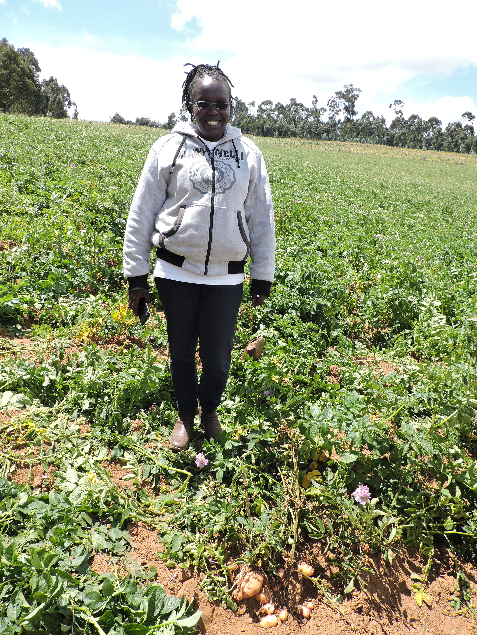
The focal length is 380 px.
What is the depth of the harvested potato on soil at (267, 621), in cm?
170.9
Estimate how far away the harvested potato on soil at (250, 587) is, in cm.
178.1
